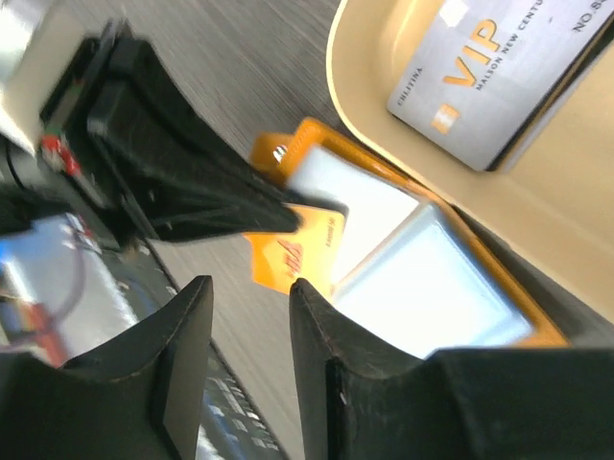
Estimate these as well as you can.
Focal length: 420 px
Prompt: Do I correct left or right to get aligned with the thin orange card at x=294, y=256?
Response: right

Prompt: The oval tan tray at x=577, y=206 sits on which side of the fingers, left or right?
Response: right

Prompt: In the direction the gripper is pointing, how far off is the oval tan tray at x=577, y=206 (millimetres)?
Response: approx. 28 millimetres

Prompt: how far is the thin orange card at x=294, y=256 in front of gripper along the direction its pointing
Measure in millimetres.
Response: approx. 73 millimetres

